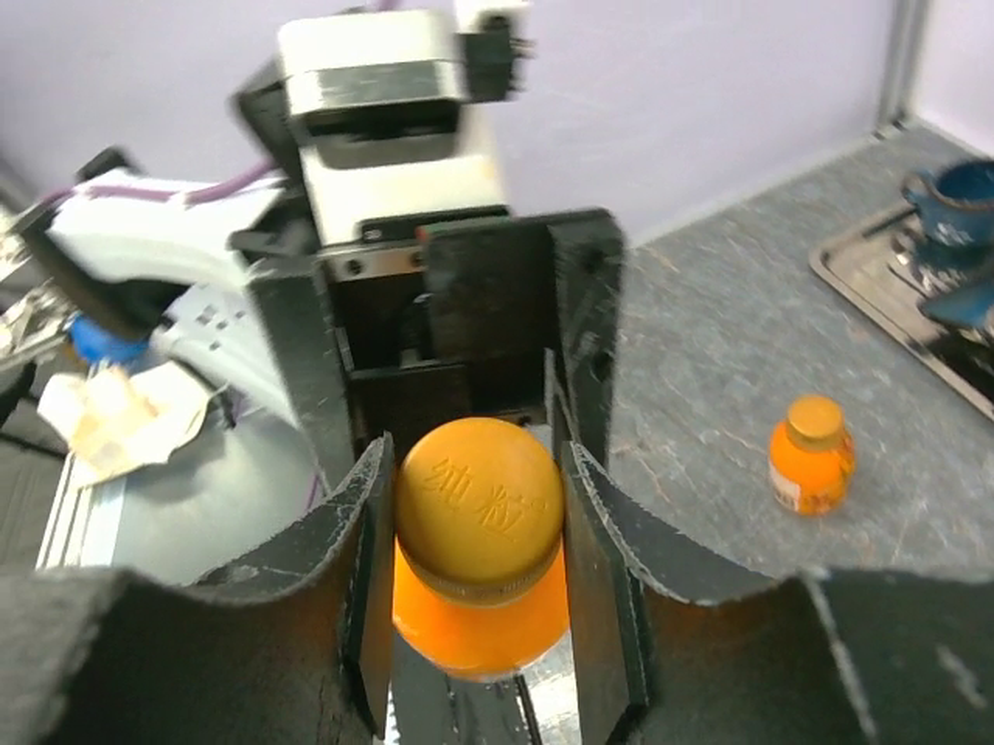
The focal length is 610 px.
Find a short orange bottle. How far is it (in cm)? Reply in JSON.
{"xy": [813, 453], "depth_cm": 46.8}
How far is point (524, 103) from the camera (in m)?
0.712
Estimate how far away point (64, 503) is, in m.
0.863
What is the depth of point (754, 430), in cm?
59.9
